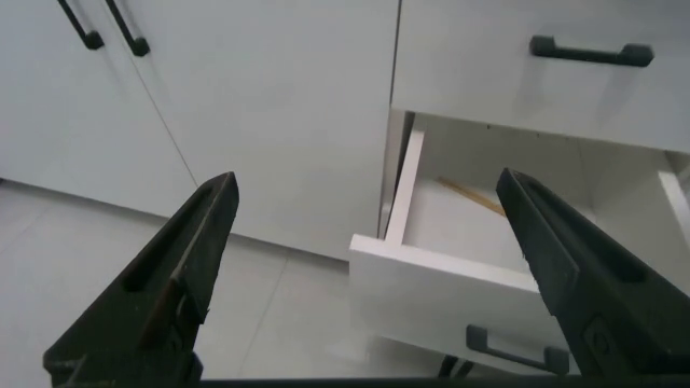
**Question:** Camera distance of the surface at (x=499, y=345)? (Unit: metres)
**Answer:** 0.361m

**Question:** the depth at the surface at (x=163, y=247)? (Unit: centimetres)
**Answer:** 8.8cm

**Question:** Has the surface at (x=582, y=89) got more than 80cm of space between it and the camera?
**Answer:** no

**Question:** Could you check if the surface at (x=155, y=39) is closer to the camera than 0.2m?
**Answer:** no

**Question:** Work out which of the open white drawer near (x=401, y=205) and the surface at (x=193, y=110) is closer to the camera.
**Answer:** the open white drawer near (x=401, y=205)

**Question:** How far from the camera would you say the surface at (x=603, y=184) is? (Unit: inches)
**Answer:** 20.0in

